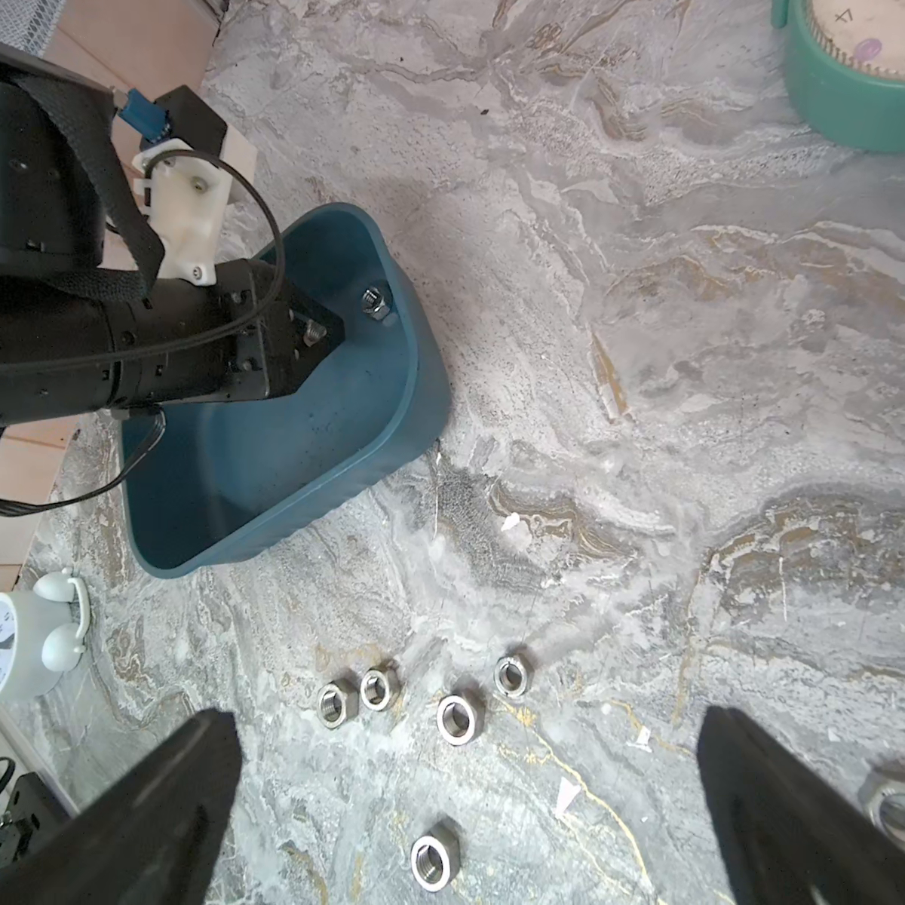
tool tip to the mint-green clock along axis = 20 cm
side shift to align with the mint-green clock = 19 cm right
in-hand camera vertical offset from the gripper's centerline to the mint-green clock = 13 cm up
